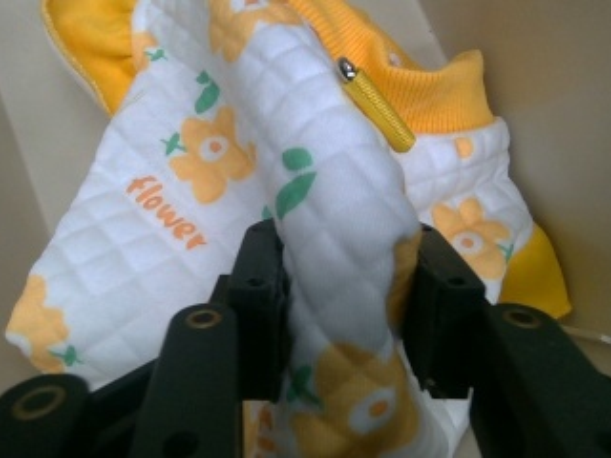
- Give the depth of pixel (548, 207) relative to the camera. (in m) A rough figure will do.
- That's 0.14 m.
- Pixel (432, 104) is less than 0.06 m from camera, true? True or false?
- False.
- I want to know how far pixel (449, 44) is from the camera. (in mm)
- About 163 mm.
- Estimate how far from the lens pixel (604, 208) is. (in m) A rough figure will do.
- Roughly 0.12 m from the viewpoint.
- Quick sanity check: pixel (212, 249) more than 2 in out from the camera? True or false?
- True.
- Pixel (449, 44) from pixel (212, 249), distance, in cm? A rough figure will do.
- Estimated: 12 cm.
